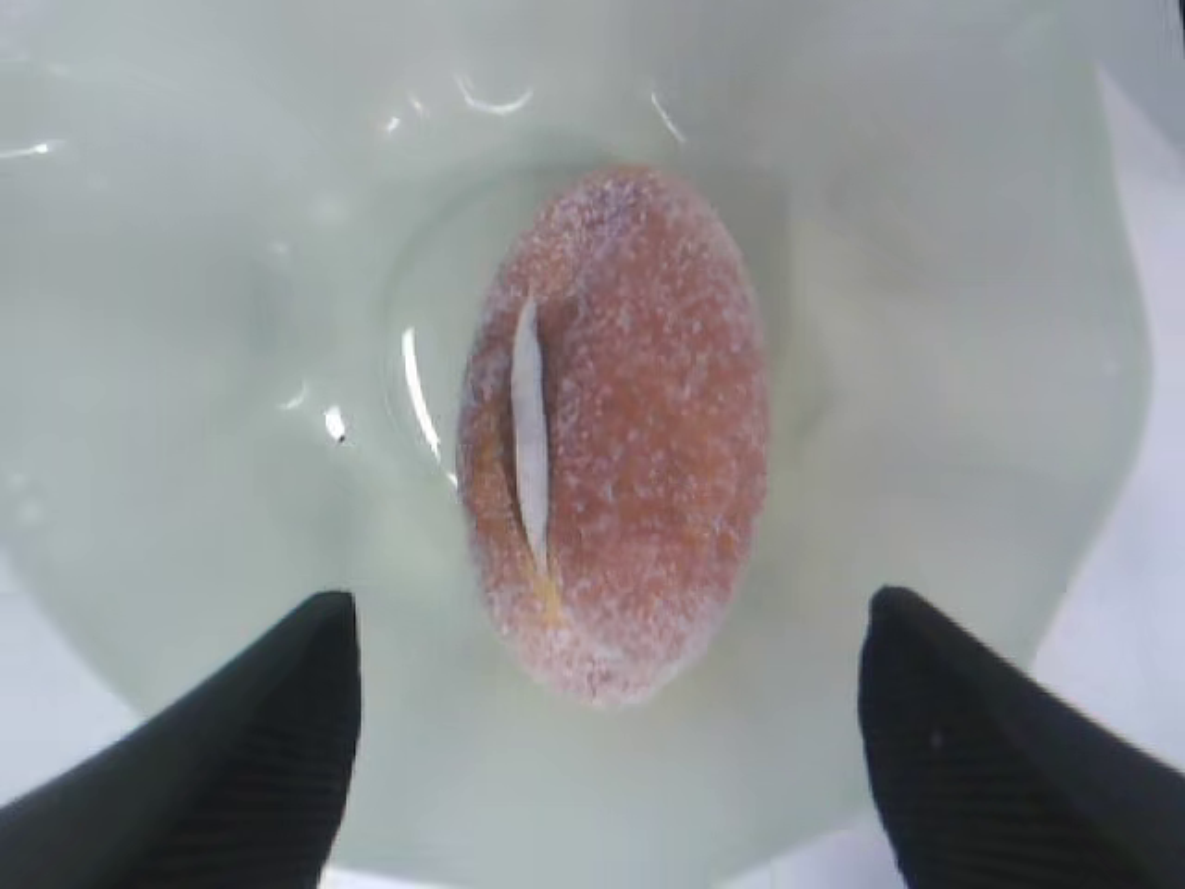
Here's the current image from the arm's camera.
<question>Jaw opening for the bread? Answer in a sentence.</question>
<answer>That'd be about 5.7 cm.</answer>
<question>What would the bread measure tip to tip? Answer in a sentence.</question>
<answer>I'd put the bread at 11.1 cm.</answer>
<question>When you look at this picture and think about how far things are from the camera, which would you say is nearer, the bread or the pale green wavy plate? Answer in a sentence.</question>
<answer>It's the bread.</answer>
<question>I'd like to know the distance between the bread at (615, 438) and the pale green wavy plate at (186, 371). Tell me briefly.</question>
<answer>9.6 cm</answer>
